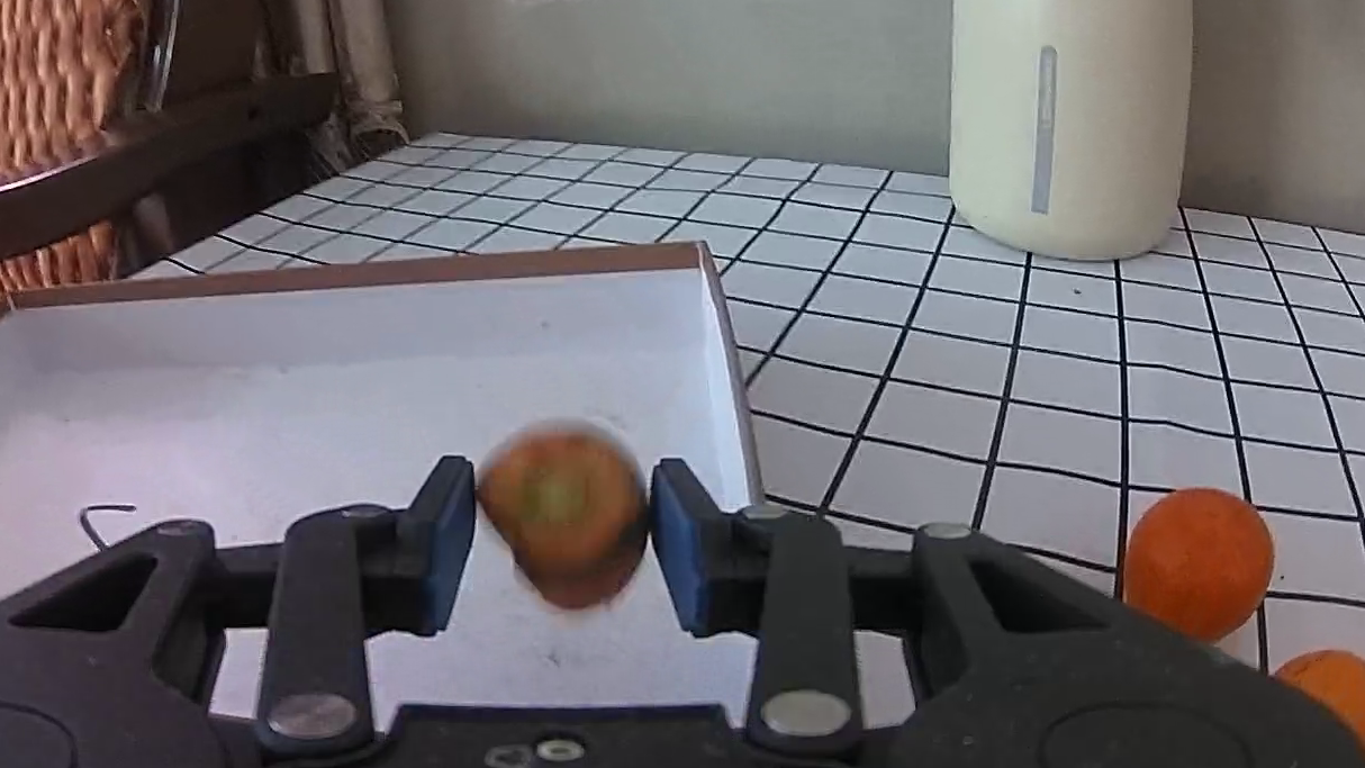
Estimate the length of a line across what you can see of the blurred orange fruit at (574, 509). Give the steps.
Real size ≈ 2.4 cm
Opposite edges: (510, 549), (639, 470)
Size in the image = √((639 - 510)² + (549 - 470)²) = 151 px
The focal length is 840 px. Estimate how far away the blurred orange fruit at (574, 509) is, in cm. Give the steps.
Distance from the camera = focal length · real size / size in the image = 840 · 2.4 / 151 = 13.4 cm
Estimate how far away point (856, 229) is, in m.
0.418
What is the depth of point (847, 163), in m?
0.543
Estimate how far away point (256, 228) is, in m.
0.520
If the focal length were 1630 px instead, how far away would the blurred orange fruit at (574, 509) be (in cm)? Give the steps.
Distance from the camera = focal length · real size / size in the image = 1630 · 2.4 / 151 = 25.9 cm
